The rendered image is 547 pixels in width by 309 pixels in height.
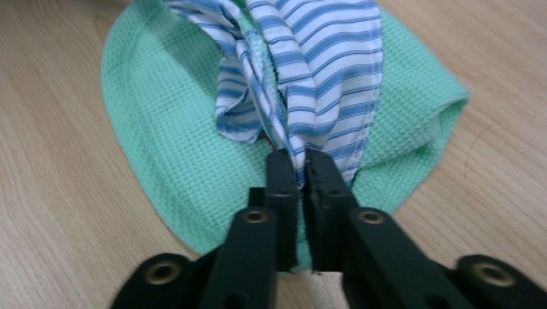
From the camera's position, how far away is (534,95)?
15.3 centimetres

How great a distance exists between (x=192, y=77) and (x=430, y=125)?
11.4 cm

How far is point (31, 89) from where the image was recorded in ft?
0.46

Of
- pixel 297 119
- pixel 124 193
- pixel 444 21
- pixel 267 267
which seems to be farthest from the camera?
pixel 444 21

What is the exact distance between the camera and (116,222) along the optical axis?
0.384 feet

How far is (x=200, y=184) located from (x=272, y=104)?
5.1cm

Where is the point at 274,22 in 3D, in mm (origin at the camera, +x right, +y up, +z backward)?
(0, 46, -98)

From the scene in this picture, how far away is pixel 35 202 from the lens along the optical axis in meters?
0.12

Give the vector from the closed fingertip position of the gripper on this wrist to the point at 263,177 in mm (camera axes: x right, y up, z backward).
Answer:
(-13, -4, -13)

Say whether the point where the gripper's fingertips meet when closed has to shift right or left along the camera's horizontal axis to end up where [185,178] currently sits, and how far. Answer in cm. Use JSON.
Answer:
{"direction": "left", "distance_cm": 4.8}

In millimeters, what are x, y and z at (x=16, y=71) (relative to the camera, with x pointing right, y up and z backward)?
(-132, 43, -143)

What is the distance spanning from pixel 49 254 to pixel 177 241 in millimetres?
50

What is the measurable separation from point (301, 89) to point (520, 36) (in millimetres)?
167

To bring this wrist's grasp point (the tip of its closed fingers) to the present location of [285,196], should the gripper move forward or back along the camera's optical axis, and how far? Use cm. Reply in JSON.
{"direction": "back", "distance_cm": 3.9}

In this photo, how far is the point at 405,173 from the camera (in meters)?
0.13

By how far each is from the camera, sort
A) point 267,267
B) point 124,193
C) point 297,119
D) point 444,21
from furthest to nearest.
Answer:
point 444,21, point 124,193, point 297,119, point 267,267

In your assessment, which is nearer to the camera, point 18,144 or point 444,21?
point 18,144

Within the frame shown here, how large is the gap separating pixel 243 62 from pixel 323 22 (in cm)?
3.2

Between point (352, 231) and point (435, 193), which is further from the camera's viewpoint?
point (435, 193)

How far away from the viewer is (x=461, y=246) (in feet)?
0.39

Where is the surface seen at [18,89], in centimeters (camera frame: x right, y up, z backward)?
(-12.7, 3.2, -13.9)

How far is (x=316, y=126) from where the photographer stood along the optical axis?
0.308 ft

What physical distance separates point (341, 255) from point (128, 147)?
10.4 cm

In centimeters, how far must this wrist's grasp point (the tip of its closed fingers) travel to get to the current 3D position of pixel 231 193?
3.0

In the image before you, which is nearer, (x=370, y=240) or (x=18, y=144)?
(x=370, y=240)

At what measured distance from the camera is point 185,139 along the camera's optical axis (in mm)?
130

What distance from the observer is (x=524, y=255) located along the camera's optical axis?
0.12m
